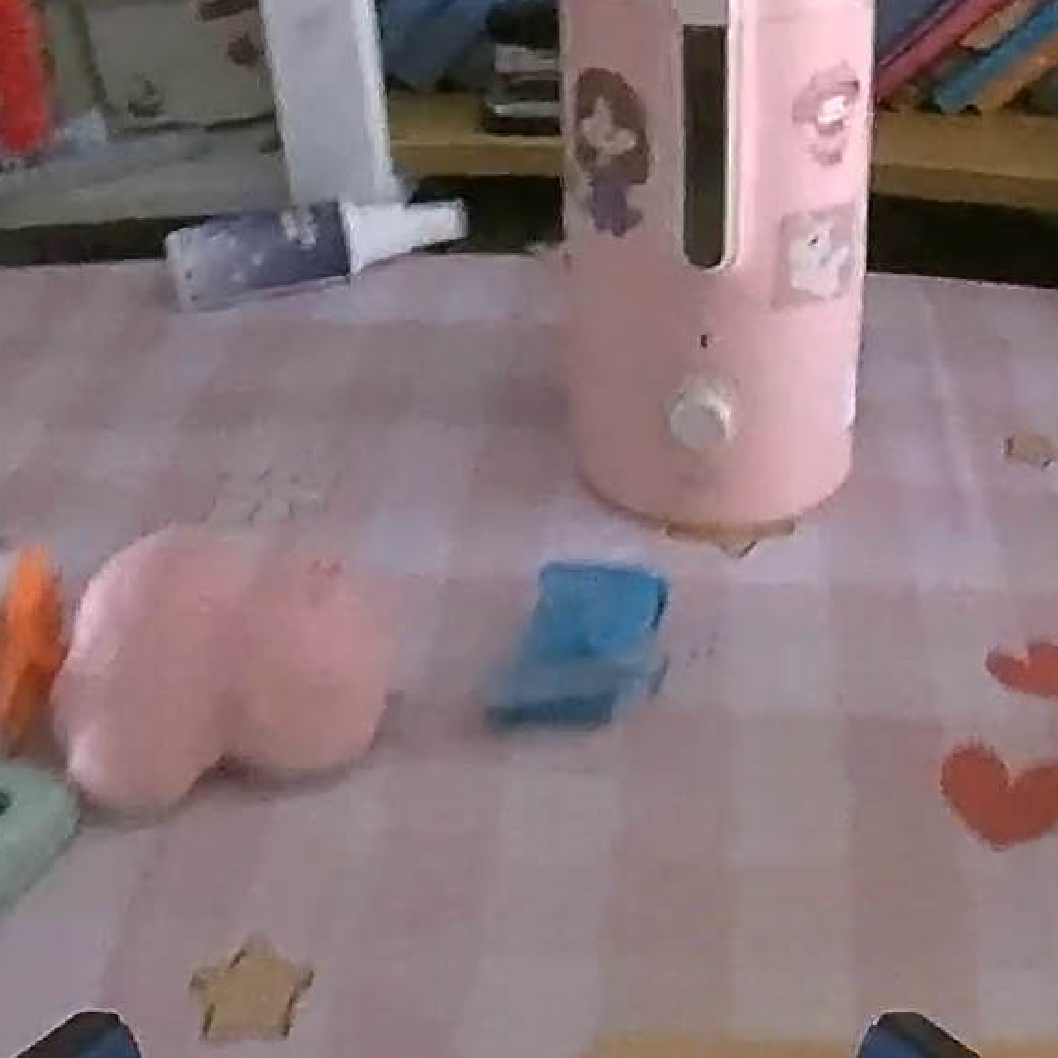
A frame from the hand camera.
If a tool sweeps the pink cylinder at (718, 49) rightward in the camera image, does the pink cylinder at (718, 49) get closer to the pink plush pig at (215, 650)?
No
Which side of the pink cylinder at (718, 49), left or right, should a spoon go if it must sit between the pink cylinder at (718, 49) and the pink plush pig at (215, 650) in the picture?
Left
